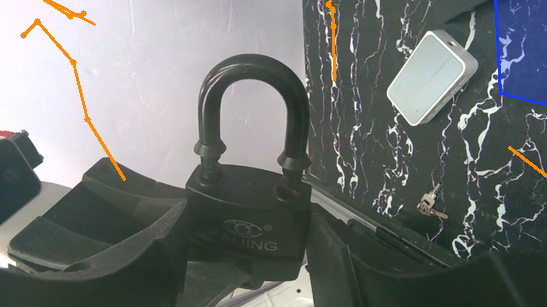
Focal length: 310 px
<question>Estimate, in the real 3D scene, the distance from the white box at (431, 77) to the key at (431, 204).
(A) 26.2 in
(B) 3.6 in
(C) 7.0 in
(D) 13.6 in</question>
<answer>(C) 7.0 in</answer>
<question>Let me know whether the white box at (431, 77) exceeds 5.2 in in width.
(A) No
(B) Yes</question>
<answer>(A) No</answer>
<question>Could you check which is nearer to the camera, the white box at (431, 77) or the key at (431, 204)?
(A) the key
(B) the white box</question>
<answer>(B) the white box</answer>
